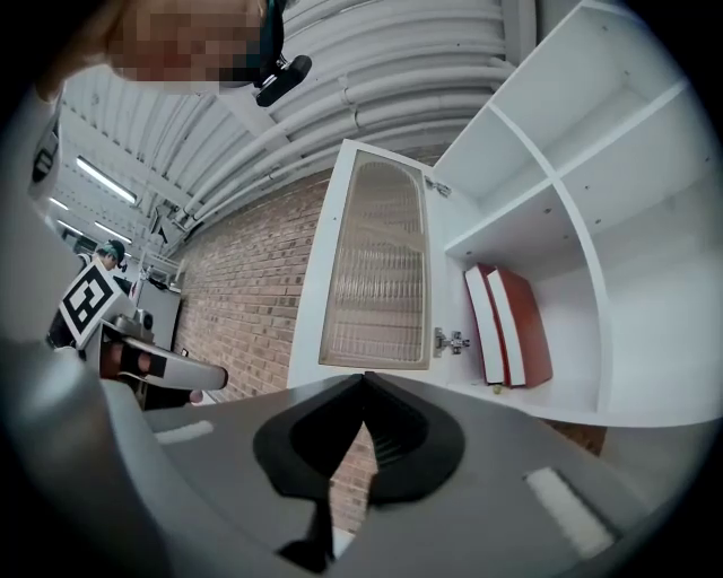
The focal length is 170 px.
Locate a door with one point. Return JSON. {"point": [380, 277]}
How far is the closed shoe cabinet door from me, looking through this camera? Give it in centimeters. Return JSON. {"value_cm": null}
